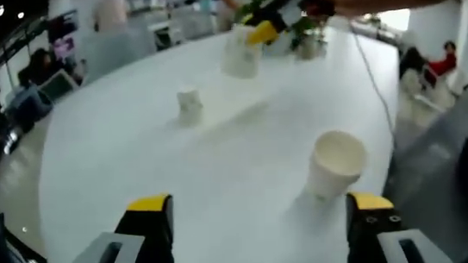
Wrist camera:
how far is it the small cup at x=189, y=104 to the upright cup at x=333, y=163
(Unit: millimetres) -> Roughly 305 millimetres
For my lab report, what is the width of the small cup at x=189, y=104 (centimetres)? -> Roughly 5.4 centimetres
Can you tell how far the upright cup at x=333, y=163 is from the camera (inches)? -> Roughly 7.7 inches
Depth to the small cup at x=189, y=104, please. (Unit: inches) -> Roughly 14.7 inches
